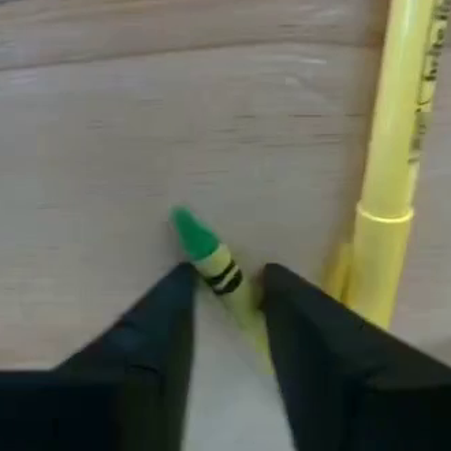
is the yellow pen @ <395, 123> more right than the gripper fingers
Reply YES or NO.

YES.

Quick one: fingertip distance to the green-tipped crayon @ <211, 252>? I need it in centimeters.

Roughly 2 cm.

